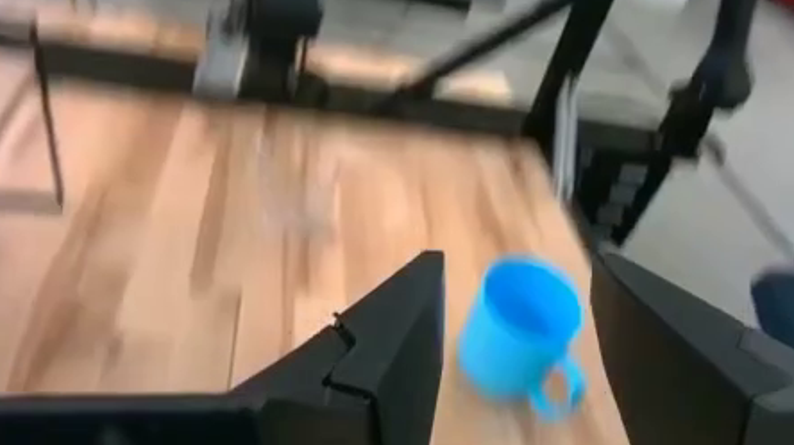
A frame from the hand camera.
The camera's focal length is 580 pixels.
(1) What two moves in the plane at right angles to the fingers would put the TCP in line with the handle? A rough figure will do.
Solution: That's 6 cm to the right and 30 cm down.
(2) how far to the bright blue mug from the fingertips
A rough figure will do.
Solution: Something like 34 cm.
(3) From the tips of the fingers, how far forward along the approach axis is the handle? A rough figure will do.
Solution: Roughly 29 cm.
